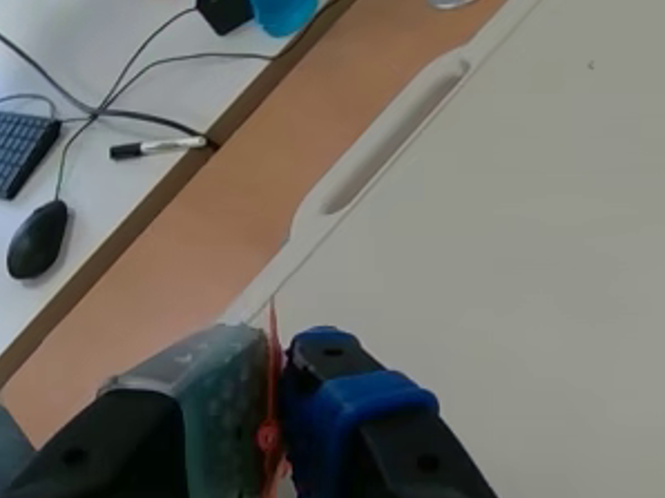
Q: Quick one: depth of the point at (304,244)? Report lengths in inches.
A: roughly 16.2in
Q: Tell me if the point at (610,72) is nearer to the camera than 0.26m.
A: no
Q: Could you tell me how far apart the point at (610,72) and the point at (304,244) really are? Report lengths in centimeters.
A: roughly 15.5cm
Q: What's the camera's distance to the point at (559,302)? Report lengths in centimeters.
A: roughly 32.4cm
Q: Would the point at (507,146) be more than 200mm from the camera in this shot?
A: yes
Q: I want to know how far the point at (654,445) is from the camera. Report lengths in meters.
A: roughly 0.273m
